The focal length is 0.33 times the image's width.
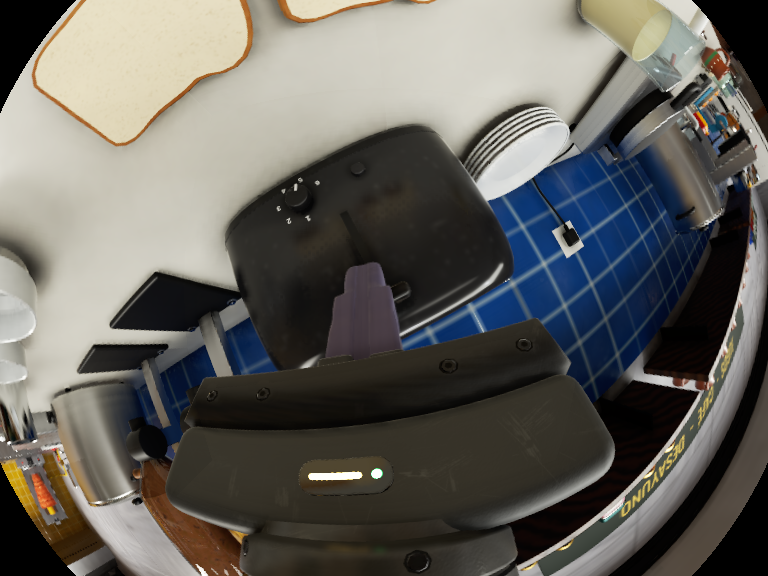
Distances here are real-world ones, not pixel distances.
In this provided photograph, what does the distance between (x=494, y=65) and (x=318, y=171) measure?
8.66 inches

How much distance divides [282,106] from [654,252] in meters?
1.034

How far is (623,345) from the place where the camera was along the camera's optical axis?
47.0 cm

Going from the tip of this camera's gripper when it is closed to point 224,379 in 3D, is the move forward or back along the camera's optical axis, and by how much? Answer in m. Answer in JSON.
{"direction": "back", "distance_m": 0.084}

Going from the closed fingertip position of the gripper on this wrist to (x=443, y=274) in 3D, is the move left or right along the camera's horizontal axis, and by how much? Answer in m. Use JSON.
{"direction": "right", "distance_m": 0.059}

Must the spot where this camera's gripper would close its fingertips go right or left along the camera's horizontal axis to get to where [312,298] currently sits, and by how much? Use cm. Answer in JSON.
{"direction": "left", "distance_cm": 4.9}

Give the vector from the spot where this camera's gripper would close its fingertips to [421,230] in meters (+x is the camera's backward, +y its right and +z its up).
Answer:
(-0.053, 0.042, 0.042)

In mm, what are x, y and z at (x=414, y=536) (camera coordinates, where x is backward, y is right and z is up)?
(-26, 5, -39)

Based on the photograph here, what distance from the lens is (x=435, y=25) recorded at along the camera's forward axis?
0.119 meters

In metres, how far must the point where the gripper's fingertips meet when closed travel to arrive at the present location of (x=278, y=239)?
0.111

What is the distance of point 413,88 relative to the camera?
18.4 cm

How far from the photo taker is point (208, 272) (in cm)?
29.6

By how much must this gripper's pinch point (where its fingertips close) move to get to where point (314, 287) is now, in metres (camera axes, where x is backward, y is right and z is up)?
(-0.053, -0.047, -0.005)

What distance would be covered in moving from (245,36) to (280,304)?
0.203 m

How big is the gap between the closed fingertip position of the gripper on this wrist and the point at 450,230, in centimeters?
9.5

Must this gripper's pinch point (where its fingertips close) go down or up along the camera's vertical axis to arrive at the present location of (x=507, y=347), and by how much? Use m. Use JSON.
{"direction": "down", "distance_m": 0.021}

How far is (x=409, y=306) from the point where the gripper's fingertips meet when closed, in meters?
0.062

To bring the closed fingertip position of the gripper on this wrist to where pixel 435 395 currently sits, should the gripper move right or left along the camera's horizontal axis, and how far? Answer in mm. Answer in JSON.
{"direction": "right", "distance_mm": 22}

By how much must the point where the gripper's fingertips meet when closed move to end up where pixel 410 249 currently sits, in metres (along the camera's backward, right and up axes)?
(-0.052, 0.032, 0.026)

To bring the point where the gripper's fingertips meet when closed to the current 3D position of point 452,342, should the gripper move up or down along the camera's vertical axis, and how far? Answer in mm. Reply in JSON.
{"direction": "down", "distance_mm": 20}
